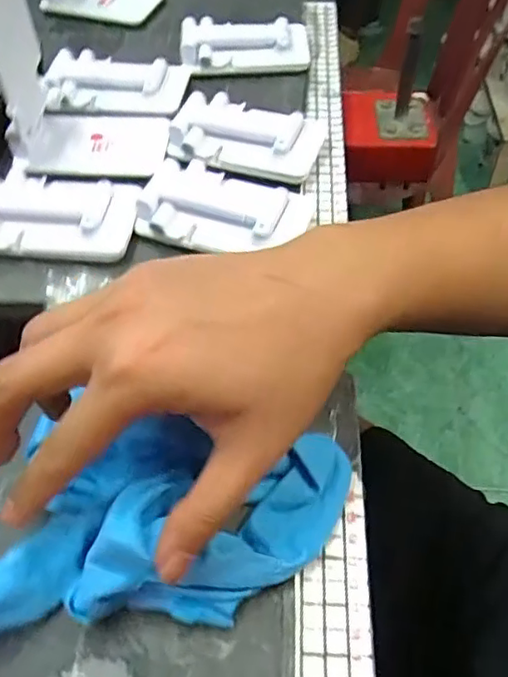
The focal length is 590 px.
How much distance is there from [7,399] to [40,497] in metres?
0.041

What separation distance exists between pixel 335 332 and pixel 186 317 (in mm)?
60

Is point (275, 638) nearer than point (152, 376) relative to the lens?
No

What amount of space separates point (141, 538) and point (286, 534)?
6.8cm

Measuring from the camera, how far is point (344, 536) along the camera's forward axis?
27.5 cm

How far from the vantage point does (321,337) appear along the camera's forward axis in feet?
0.768

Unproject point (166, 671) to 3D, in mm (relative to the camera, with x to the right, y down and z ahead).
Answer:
(-36, 139, 245)

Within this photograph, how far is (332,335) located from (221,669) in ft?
0.481

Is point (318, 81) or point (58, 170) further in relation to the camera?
point (318, 81)

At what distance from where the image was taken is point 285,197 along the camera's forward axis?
1.290 feet

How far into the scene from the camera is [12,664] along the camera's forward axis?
0.250 metres

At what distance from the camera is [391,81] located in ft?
4.301

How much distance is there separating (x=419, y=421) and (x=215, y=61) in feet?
2.979

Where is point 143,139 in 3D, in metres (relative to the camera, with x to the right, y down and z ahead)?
(-0.082, -0.148, 0.448)

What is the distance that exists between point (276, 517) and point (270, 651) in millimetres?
55

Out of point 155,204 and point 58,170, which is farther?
point 58,170

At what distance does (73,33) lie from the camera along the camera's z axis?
22.63 inches

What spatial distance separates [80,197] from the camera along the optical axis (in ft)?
1.318

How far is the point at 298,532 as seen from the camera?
26.8cm

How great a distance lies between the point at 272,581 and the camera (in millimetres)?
255

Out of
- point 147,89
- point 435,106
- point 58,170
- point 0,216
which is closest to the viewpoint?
point 0,216

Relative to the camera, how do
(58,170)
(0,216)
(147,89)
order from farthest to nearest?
(147,89), (58,170), (0,216)

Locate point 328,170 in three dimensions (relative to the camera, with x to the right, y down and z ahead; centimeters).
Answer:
(5.5, -12.3, 43.6)
